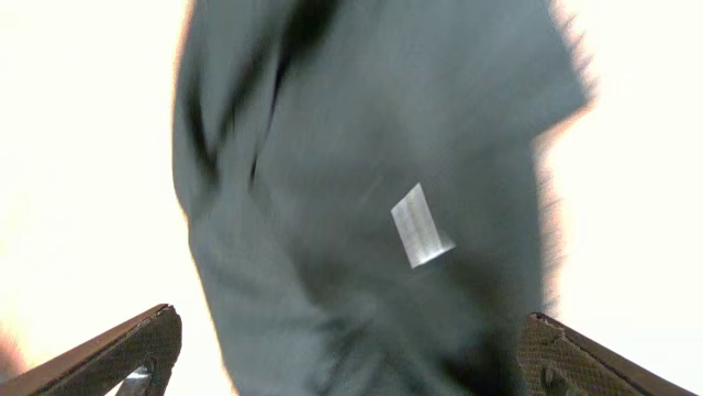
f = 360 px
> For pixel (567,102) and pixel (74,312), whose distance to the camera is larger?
pixel (74,312)
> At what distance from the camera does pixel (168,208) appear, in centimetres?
27.7 cm
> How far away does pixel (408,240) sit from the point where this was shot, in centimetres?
20.4 cm
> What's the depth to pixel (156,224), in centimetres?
28.3 cm
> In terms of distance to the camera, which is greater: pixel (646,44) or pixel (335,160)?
pixel (335,160)
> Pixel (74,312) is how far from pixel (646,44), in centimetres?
46.5 cm
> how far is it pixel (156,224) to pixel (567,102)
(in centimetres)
29.1 cm
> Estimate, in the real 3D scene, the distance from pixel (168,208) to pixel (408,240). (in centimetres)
19.0 cm
